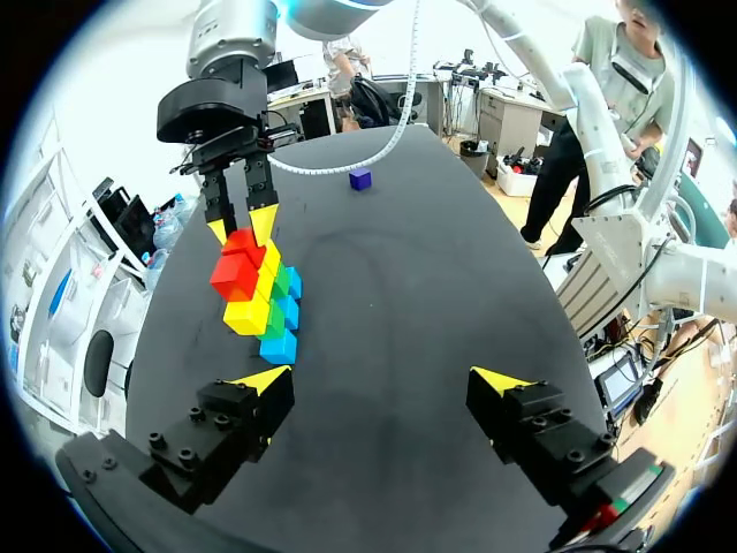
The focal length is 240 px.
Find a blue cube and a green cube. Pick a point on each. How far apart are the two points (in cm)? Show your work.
Blue cube: pixel (288, 304), depth ≈ 25.6 cm
Green cube: pixel (274, 327), depth ≈ 21.6 cm
Offset across the image ≈ 1.9 cm
Depth offset = 25.6 - 21.6 = 4.0 cm
Distance = √(offset across the image² + depth offset²) = √(1.9² + 4.0²) = 4.4 cm
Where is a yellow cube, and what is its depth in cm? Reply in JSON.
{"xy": [247, 317], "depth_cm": 18.0}
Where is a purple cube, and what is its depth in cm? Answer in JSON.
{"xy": [362, 175], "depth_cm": 41.1}
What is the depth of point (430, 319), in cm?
26.1
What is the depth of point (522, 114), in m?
1.30
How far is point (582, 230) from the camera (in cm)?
40.7
